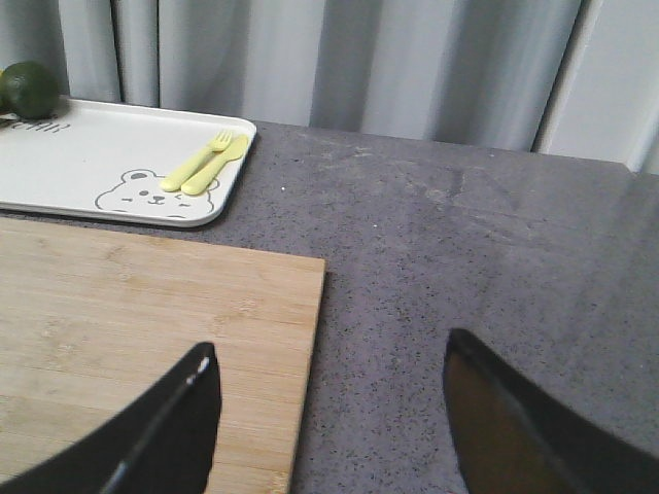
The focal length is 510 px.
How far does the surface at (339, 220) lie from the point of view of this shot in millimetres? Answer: 530
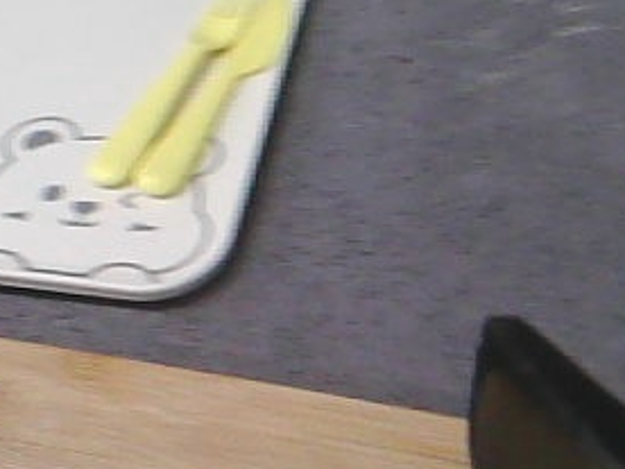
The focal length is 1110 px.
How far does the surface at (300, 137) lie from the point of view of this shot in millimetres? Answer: 527
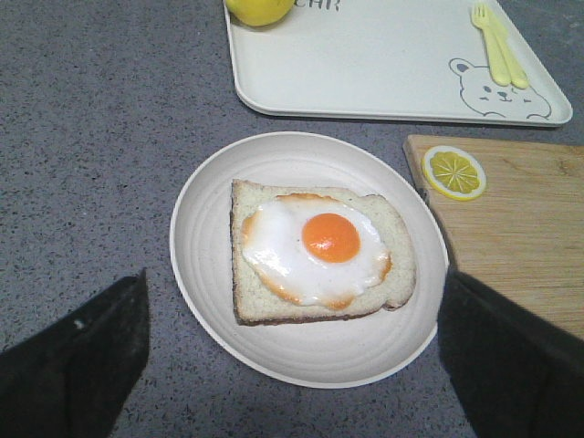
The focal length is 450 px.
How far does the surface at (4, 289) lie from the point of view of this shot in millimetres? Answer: 273
